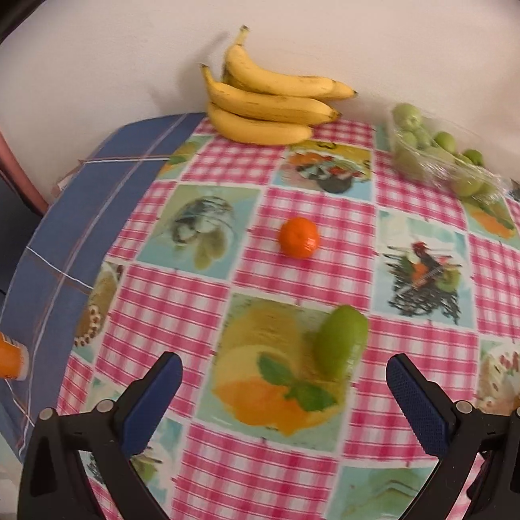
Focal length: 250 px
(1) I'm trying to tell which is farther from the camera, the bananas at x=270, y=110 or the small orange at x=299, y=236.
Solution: the bananas
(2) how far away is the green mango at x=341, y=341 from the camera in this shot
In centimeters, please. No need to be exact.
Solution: 16 cm
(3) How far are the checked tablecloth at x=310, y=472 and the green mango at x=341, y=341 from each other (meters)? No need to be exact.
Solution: 0.11 m
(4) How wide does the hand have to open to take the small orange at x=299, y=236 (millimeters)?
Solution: 36 mm
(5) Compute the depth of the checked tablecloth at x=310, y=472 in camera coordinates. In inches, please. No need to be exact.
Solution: 6 in
